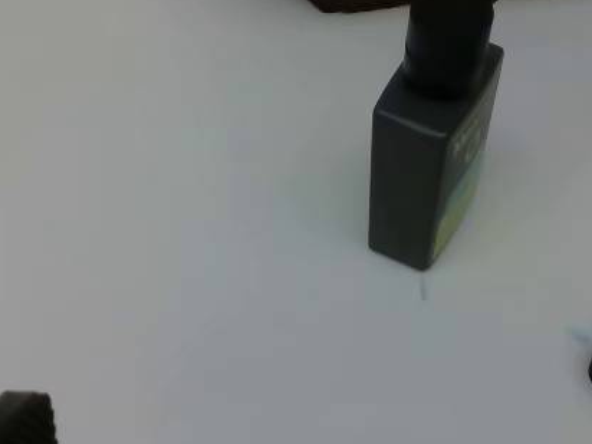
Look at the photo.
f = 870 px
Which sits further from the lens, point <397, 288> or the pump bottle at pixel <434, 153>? point <397, 288>
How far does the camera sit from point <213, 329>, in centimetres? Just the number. 41.3
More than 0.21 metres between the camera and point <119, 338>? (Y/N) Y.
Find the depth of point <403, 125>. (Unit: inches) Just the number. 13.4
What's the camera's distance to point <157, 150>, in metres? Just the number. 0.477
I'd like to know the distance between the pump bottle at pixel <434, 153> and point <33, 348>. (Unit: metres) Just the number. 0.207
